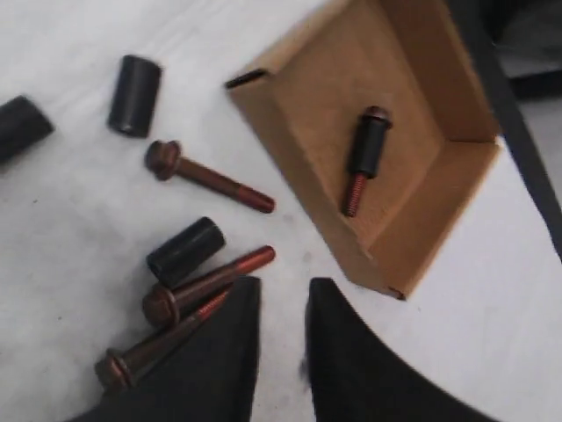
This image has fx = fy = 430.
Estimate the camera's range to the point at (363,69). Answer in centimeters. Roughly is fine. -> 29 centimeters
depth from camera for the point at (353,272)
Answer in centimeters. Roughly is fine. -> 27 centimeters
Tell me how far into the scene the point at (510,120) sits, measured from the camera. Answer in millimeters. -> 411 millimeters
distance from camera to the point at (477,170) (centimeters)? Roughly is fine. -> 31 centimeters
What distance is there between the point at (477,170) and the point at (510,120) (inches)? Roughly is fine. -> 6 inches
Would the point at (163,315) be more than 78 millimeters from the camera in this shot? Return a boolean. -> true
